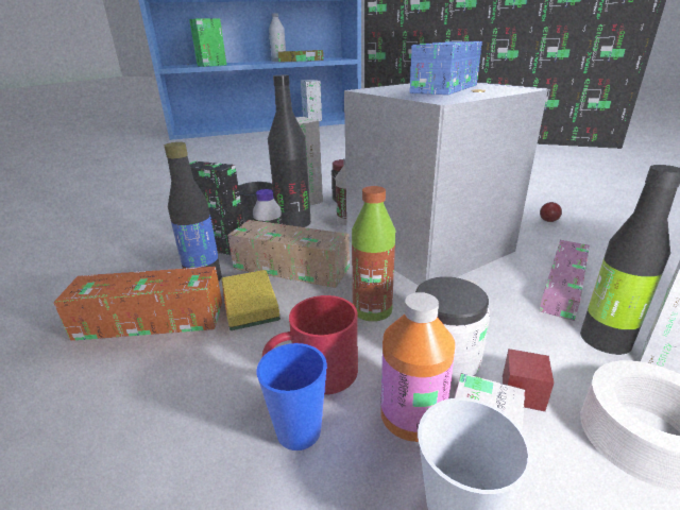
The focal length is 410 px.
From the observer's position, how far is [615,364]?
43.5 cm

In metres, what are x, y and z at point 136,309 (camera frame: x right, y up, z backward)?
(-0.276, -0.074, -0.555)

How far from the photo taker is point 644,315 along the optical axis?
0.492 m

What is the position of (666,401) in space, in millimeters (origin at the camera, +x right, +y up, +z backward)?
(337, -151, -422)

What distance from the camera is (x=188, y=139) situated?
5.540 ft

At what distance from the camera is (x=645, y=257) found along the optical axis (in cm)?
45.3

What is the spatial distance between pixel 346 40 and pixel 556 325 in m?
1.705

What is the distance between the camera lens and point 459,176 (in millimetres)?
594

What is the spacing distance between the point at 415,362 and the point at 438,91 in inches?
16.82

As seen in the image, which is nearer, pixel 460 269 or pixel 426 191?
pixel 426 191

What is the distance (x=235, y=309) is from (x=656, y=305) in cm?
61.6

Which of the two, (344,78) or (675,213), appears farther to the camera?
(344,78)

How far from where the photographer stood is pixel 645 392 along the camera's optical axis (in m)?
0.432

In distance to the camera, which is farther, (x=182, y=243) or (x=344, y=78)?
(x=344, y=78)

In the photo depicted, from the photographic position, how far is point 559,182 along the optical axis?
1.098 meters

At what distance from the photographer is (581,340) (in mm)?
542
